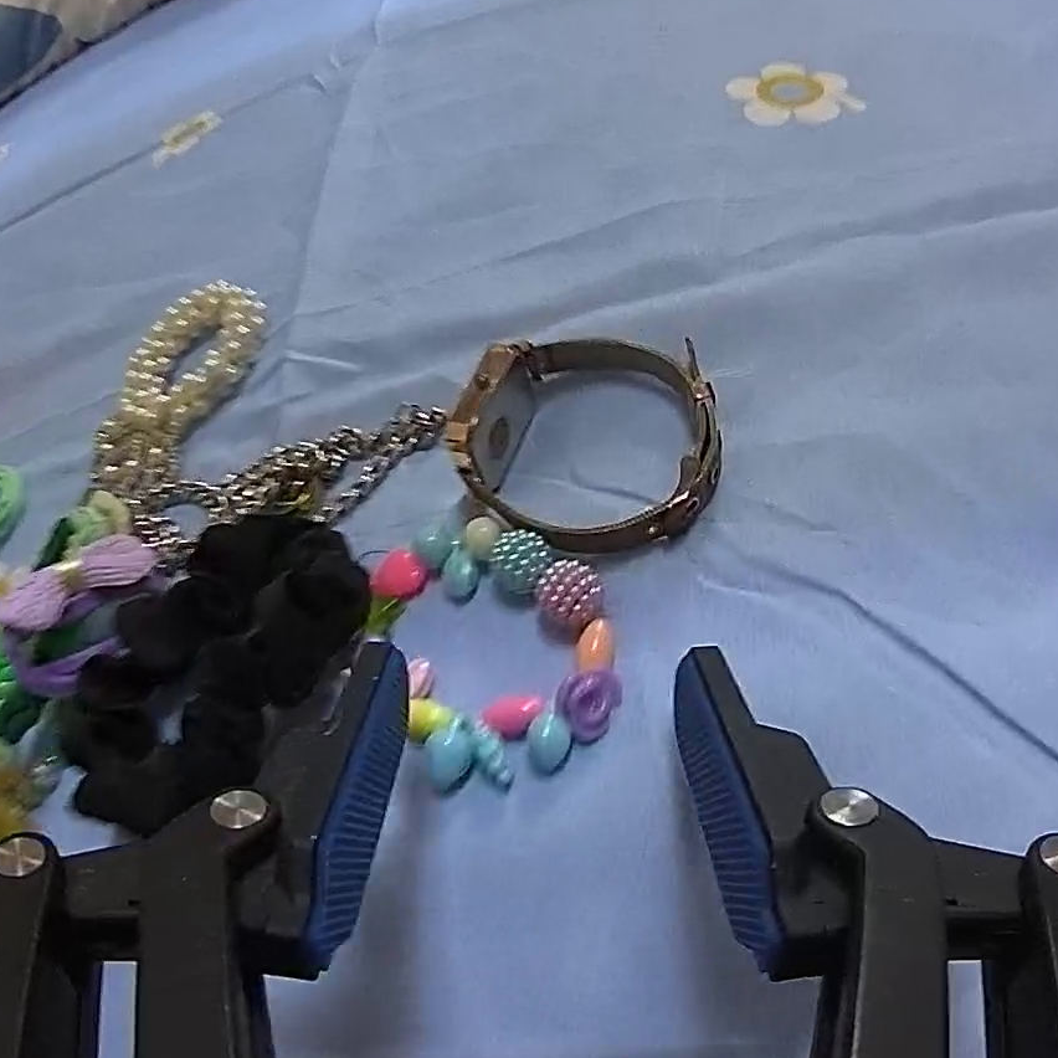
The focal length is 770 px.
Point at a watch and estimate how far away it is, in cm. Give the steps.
Position in the image: (488, 424)
Edges: (446, 446), (720, 446)
Span in pixels = 720 − 446 = 274 px
Actual span ≈ 6.1 cm
Distance from the camera = focal length × actual span / span in pixels = 770 × 6.1 / 274 = 17.1 cm
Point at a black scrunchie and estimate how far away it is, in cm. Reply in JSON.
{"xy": [267, 602], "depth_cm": 15.0}
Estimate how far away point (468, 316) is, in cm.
22.0
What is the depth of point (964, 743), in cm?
11.5
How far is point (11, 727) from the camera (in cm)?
15.7
